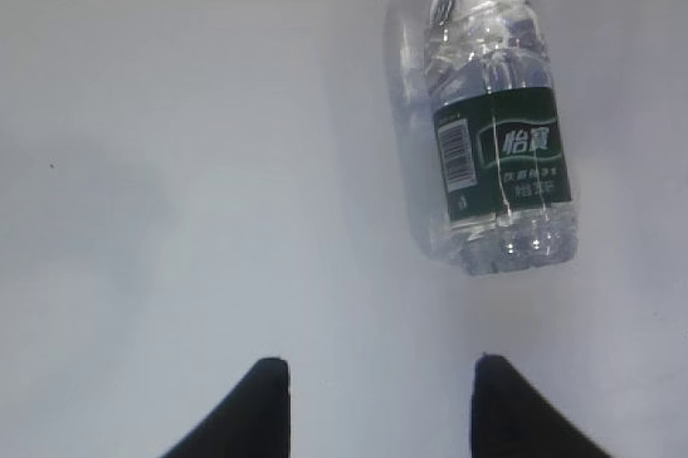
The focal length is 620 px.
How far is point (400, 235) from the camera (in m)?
0.334
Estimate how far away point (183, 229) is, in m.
0.329
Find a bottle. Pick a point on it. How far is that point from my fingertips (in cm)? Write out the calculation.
Where the fingertips would meet: pixel (381, 401), depth ≈ 12.0 cm
Bottle: pixel (511, 212), depth ≈ 27.9 cm
Forward = object depth - fingertip depth = 27.9 - 12.0 = 15.9 cm
Right of the fingertips ≈ 6.1 cm
Down from the fingertips ≈ -4.4 cm
Total distance = √(forward² + right² + down²) = √(15.9² + 6.1² + (-4.4)²) = 17.6 cm
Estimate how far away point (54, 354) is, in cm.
32.5
